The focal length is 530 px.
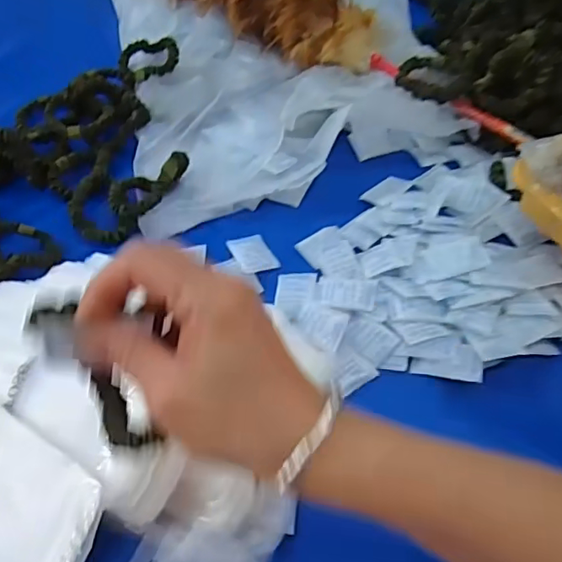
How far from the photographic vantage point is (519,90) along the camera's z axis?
0.51m

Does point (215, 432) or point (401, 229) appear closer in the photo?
point (215, 432)

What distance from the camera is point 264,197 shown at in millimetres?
517

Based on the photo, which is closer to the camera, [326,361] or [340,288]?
[326,361]

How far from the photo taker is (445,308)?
406 millimetres

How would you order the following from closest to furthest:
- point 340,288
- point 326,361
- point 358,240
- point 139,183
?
1. point 326,361
2. point 340,288
3. point 358,240
4. point 139,183

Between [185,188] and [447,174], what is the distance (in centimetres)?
25.6

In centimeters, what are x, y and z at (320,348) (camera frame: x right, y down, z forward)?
(2.9, 4.9, 39.5)

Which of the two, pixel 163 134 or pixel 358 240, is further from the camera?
pixel 163 134

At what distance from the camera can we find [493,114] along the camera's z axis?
20.69 inches

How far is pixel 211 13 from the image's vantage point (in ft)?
2.17

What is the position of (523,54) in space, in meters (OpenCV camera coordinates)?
(0.227, -0.213, 0.499)

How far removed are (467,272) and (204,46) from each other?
1.403 ft

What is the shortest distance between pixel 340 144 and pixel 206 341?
1.336ft

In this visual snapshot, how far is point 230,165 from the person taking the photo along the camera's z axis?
0.52 meters

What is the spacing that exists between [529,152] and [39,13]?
1.36 meters

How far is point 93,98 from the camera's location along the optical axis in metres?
0.60

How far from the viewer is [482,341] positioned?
0.39 meters

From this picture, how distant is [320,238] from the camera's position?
477 millimetres

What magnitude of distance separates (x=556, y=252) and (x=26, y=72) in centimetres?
142.3

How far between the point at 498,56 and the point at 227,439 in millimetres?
471

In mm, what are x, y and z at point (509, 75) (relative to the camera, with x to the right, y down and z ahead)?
(217, -196, 507)

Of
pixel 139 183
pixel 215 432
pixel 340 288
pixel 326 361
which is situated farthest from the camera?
pixel 139 183
